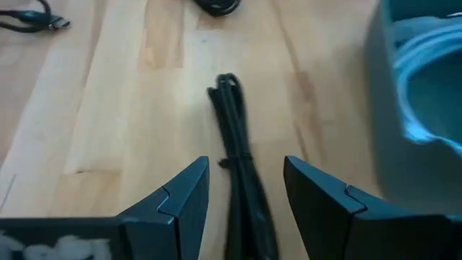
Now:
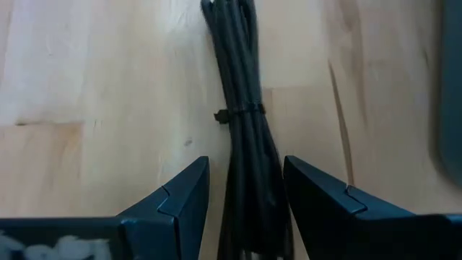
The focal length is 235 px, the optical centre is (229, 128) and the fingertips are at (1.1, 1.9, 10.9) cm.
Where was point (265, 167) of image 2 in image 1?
[254, 194]
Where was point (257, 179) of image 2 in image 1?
[249, 202]
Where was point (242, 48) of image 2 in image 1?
[235, 115]
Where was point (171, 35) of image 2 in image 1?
[184, 109]
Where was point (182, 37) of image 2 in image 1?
[192, 110]
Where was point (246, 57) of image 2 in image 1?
[238, 121]
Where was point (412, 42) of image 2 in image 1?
[353, 106]
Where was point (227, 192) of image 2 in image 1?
[228, 217]
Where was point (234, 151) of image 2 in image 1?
[231, 187]
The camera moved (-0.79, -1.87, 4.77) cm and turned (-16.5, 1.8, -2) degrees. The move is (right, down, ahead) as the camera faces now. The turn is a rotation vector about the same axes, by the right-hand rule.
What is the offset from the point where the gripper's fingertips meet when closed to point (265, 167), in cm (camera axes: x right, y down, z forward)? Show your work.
In image 1: (254, 194)
Lens distortion: small
With the camera's turn undone = (254, 194) rotated by (16.5, -1.8, 2) degrees = (245, 125)
Disparity in y = 125 - 167 = -42 px
Pixels from centre = 125 - 128 = -3 px
Depth = (focal length * move down - pixels from centre * move ahead) / disparity = (235 * (-1.87) - (-3) * 4.77) / (-42) = (-439.45 - (-14.31)) / (-42) = -425.14 / (-42) = 10.1 cm
Right of the camera = (x - centre x) * depth / focal length = (265 - 229) * 10.1 / 235 = 1.5 cm
Down from the camera = (y - centre y) * depth / focal length = (167 - 128) * 10.1 / 235 = 1.7 cm
Offset = (right, down, depth) - fingertips = (1.5, 1.7, 10.1) - (1.1, 1.9, 10.9) = (0.4, -0.2, -0.8) cm
Would the fingertips close on that exact spot? yes
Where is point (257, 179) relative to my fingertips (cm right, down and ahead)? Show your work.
In image 1: (249, 202)
Lens distortion: small
With the camera's turn undone = (249, 202) rotated by (16.5, -1.8, 2) degrees = (239, 132)
Disparity in y = 132 - 179 = -47 px
Pixels from centre = 132 - 128 = 4 px
Depth = (focal length * move down - pixels from centre * move ahead) / disparity = (235 * (-1.87) - 4 * 4.77) / (-47) = (-439.45 - 19.08) / (-47) = -458.53 / (-47) = 9.8 cm
Right of the camera = (x - centre x) * depth / focal length = (257 - 229) * 9.8 / 235 = 1.2 cm
Down from the camera = (y - centre y) * depth / focal length = (179 - 128) * 9.8 / 235 = 2.1 cm
Offset = (right, down, depth) - fingertips = (1.2, 2.1, 9.8) - (1.1, 1.9, 10.9) = (0.1, 0.2, -1.1) cm
Would the fingertips close on that exact spot? yes
